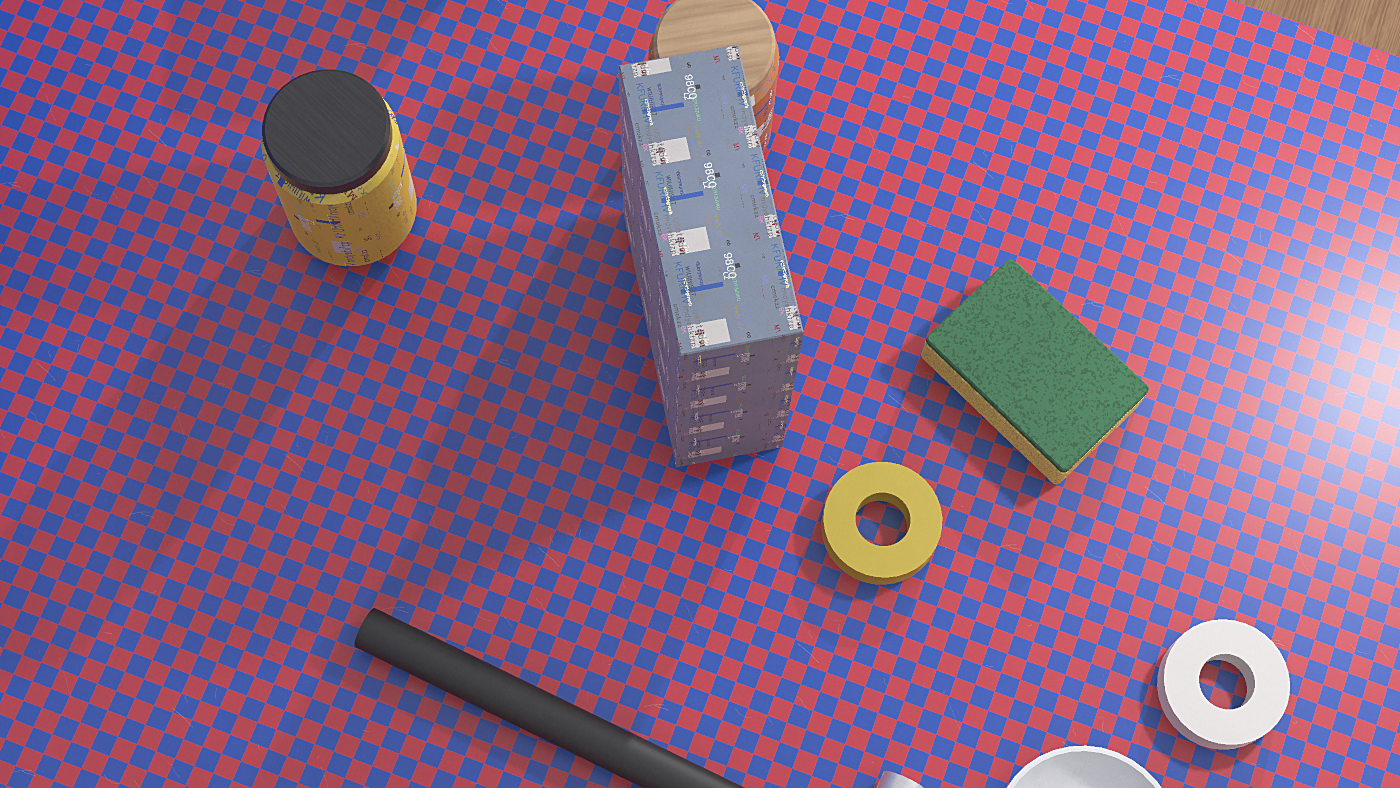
the jar seen at (339, 167) observed depth - 1.29m
the point at (1186, 588) distance from lens - 1.36m
camera depth of the point at (1118, 390) - 1.36m
the sponge seen at (1033, 371) distance to camera - 1.36m
sensor-to-point at (986, 338) distance - 1.37m
the sponge seen at (1033, 371) / the jar seen at (339, 167) distance - 0.42m
the point at (381, 213) z-depth - 1.35m
the point at (734, 61) depth from viewpoint - 1.22m
